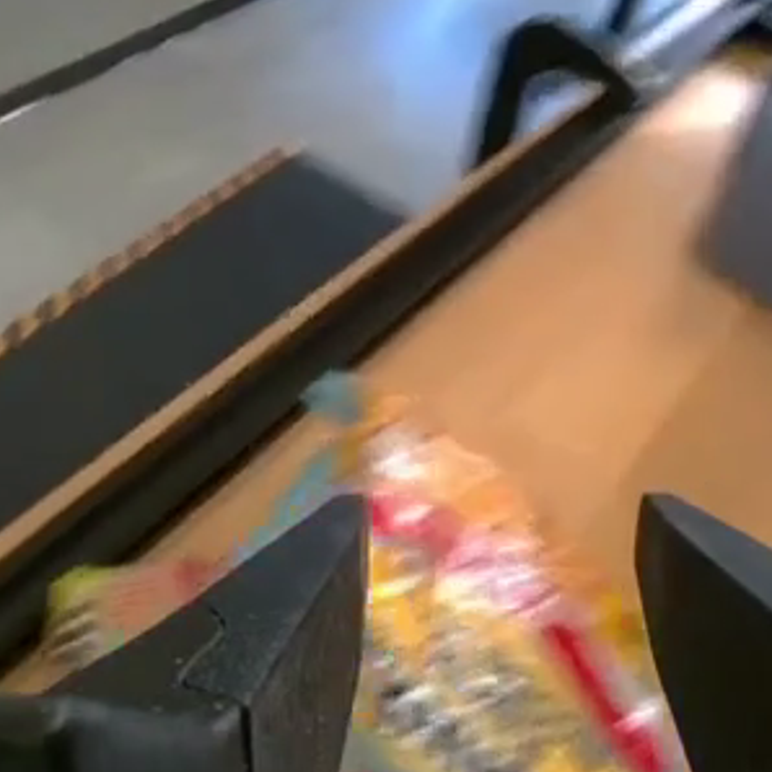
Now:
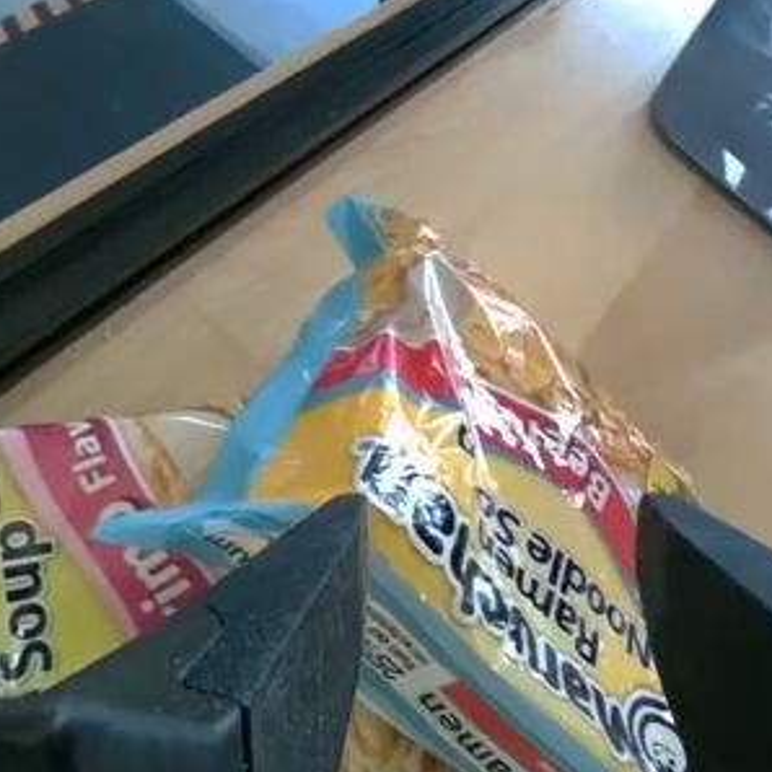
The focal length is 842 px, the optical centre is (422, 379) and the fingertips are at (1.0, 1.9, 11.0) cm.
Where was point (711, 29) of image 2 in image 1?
[743, 165]
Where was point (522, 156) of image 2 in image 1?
[576, 302]
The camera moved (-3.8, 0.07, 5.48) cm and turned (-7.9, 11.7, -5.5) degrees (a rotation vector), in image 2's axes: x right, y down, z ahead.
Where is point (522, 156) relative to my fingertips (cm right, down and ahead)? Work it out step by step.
In image 1: (576, 302)
Lens distortion: small
Without the rotation = (576, 302) rotated by (7.9, -11.7, 5.5) degrees = (416, 192)
Disparity in x = 416 - 522 = -106 px
Pixels from centre = 416 - 422 = -6 px
Depth = (focal length · move right - pixels from centre · move ahead) / disparity = (842 · (-3.8) - (-6) · 5.48) / (-106) = (-3199.6 - (-32.88)) / (-106) = -3166.72 / (-106) = 29.9 cm
Right of the camera = (x - centre x) · depth / focal length = (522 - 422) · 29.9 / 842 = 3.6 cm
Down from the camera = (y - centre y) · depth / focal length = (156 - 379) · 29.9 / 842 = -7.9 cm
Offset = (right, down, depth) - fingertips = (3.6, -7.9, 29.9) - (1.0, 1.9, 11.0) = (2.6, -9.8, 18.9) cm
Would closing now pinch that exact spot? no
